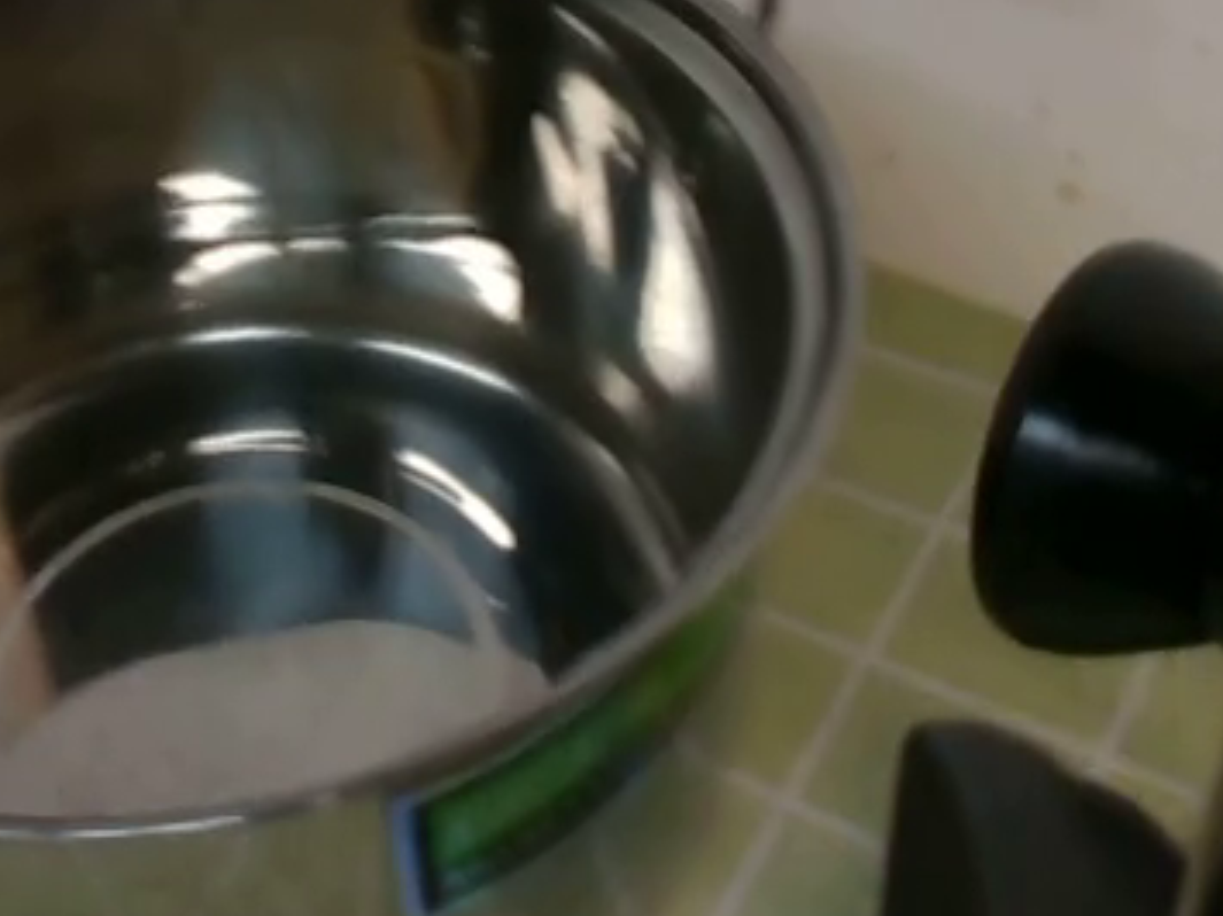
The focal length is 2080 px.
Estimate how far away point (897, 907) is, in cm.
11.6
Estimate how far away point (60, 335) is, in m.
0.495
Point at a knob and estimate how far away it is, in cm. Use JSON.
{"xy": [1148, 452], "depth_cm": 17.4}
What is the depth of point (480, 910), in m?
0.336
